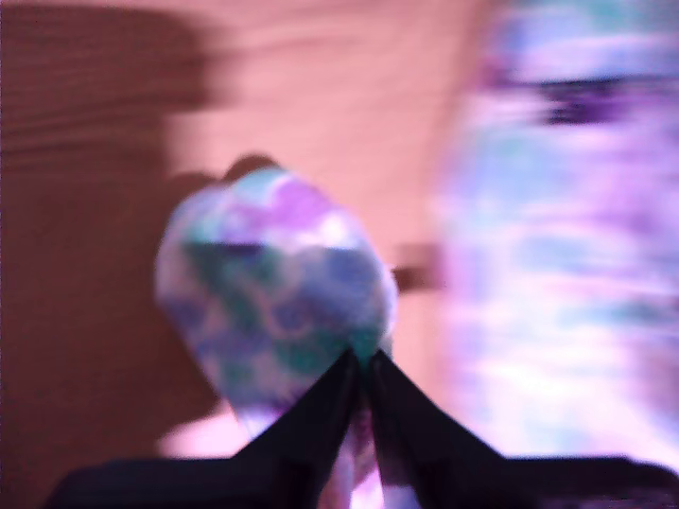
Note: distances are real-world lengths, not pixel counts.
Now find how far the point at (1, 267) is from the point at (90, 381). In the real scene, the point at (90, 381) and the point at (1, 267) are separated by 1.7 inches, point to point.
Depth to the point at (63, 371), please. From the lens, the point at (63, 371) is about 5.9 inches away.
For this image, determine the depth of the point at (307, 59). The image puts the point at (307, 59) at a depth of 7.5 inches.
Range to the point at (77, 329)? The estimated depth of the point at (77, 329) from the camera is 6.0 inches.
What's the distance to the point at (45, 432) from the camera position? The scene depth at the point at (45, 432) is 5.8 inches.
